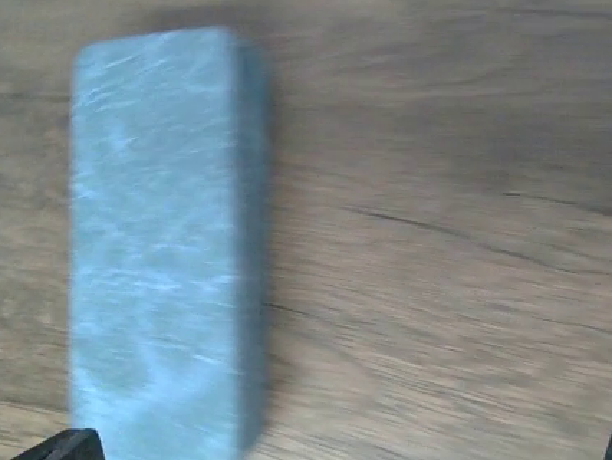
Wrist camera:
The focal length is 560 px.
Depth reading at pixel (443, 219) in cm?
=> 21.4 centimeters
Pixel (460, 226) and pixel (6, 10): how much farther off is the second one in cm?
=> 6.3 centimeters
what is distance of pixel (247, 220) to the camera
(in cm)
=> 20.7 centimeters
